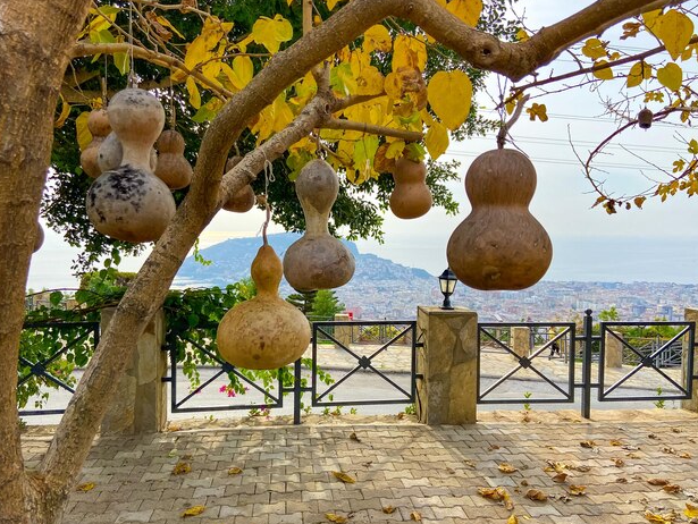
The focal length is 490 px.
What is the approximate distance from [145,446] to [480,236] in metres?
4.22

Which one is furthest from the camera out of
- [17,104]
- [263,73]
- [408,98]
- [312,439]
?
[312,439]

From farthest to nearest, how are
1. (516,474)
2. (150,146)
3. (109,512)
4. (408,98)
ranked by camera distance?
(516,474), (109,512), (408,98), (150,146)

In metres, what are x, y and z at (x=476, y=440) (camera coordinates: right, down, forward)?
(1.23, 1.73, 4.71)

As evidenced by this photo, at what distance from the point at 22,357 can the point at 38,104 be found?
4.62 metres

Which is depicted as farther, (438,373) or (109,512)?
(438,373)

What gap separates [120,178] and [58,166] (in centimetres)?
587

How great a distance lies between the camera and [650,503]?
11.5 ft

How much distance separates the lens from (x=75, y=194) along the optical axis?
722 cm

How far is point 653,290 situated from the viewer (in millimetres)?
11259

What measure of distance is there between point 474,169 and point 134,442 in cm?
433

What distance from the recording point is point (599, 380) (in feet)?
18.5

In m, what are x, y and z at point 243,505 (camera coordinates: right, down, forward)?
(-0.74, 1.71, 3.42)

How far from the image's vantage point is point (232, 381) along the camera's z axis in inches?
203

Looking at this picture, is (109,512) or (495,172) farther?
(109,512)

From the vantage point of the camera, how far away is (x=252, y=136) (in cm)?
650

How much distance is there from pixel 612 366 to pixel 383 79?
12815 mm

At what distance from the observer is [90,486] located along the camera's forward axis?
3618 millimetres

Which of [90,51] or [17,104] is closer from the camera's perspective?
[17,104]

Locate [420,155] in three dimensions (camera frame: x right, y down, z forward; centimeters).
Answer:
(32, -48, 221)

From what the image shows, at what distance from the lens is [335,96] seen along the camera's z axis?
1.90m

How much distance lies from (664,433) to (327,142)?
463cm

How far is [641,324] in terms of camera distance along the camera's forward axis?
5.58m
